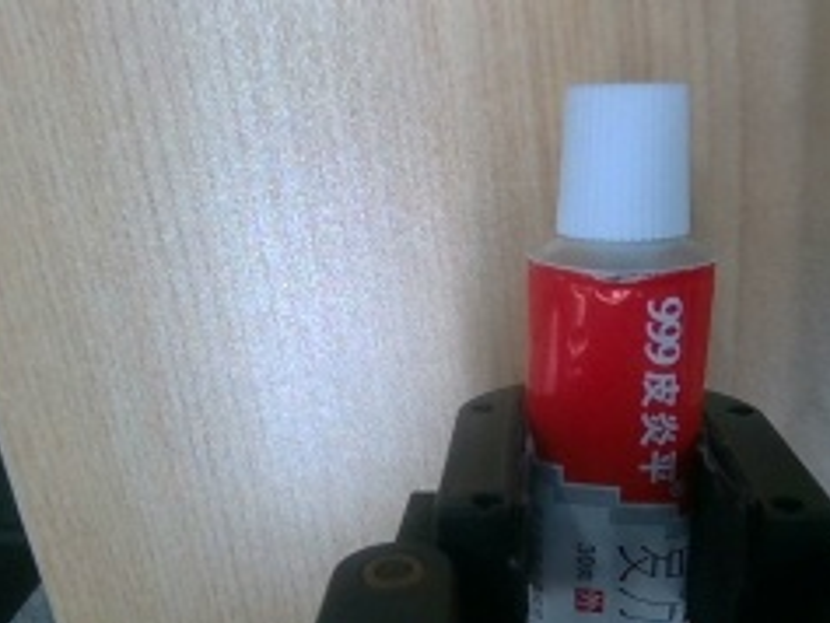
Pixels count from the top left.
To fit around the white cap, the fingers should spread 1.3 centimeters.
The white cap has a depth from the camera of 7.8 centimeters.
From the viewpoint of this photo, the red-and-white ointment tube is 7.8 centimeters away.
